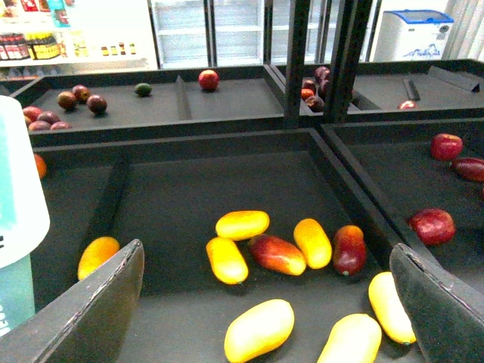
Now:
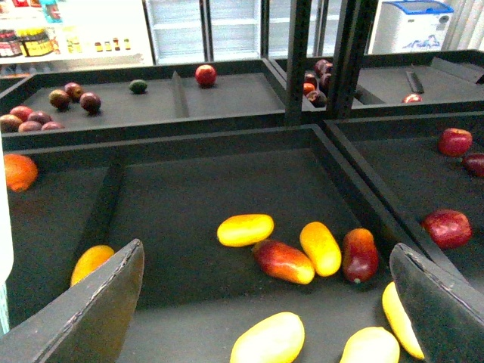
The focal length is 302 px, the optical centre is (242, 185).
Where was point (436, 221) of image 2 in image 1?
[422, 219]
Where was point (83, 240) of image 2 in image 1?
[90, 232]
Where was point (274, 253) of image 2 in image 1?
[269, 247]
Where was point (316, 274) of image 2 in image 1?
[307, 266]
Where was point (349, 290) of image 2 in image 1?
[337, 281]
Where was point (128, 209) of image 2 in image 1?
[132, 204]
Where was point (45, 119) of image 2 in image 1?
[54, 119]
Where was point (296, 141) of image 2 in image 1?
[294, 143]
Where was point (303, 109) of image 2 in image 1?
[301, 113]
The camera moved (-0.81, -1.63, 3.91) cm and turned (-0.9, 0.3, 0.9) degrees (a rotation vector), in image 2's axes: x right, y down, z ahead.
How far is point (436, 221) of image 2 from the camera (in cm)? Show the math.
Same point in image 1: (422, 219)
Lens distortion: small
With the camera's turn undone = (422, 219) rotated by (0.9, -0.3, -0.9) degrees = (420, 211)
Shift in x = 420 - 436 = -16 px
Pixels from centre = 420 - 242 = 178 px
Depth = (focal length × move right - pixels from centre × move ahead) / shift = (302 × (-0.81) - 178 × 3.91) / (-16) = (-244.62 - 695.98) / (-16) = -940.6 / (-16) = 58.8 cm
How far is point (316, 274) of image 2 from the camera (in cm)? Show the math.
Same point in image 1: (307, 266)
Lens distortion: small
With the camera's turn undone = (307, 266) rotated by (0.9, -0.3, -0.9) degrees = (306, 260)
Shift in y = 260 - 274 = -14 px
Pixels from centre = 260 - 185 = 75 px
Depth = (focal length × move down - pixels from centre × move ahead) / shift = (302 × (-1.63) - 75 × 3.91) / (-14) = (-492.26 - 293.25) / (-14) = -785.51 / (-14) = 56.1 cm
